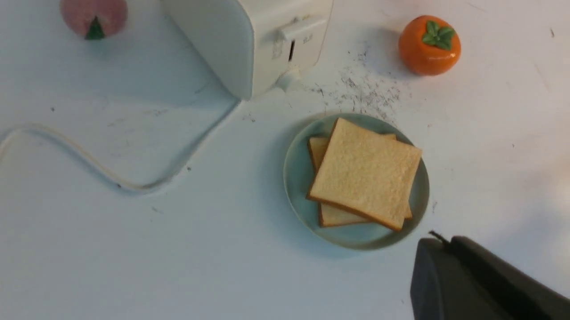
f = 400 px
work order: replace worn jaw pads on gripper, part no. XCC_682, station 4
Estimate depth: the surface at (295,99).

21.3 inches

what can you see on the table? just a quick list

sliced bread on a plate, a white toaster-like appliance with a cord, an orange tomato-like item, a reddish fruit-like item

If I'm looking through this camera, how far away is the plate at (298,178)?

19.6 inches

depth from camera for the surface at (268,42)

16.2 inches

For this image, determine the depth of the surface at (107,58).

20.5 inches

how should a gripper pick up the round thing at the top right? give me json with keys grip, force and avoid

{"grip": "around the sides", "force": "gentle", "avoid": "pulling on the green top"}

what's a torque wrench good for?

it lets you tighten a bolt or nut to a set torque so it's not too loose or too tight.

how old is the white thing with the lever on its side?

i can't tell its age from a photo.

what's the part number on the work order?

the part number is XCC_682.

